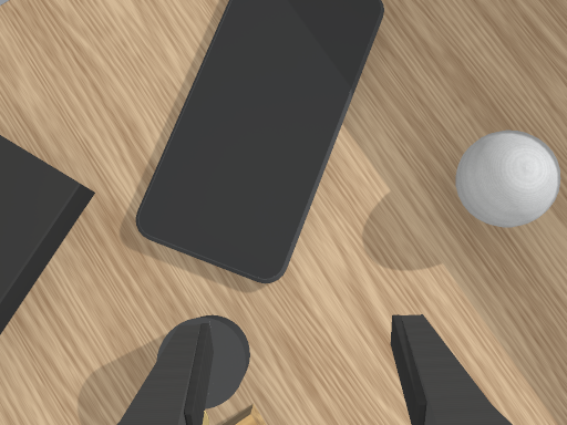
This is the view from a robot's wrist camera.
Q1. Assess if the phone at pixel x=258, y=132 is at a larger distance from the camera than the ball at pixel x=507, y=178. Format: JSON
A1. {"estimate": true}

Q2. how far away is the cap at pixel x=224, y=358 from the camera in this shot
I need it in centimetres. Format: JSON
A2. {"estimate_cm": 21.4}

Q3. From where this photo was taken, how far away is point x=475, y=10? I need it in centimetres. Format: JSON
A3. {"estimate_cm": 27.2}

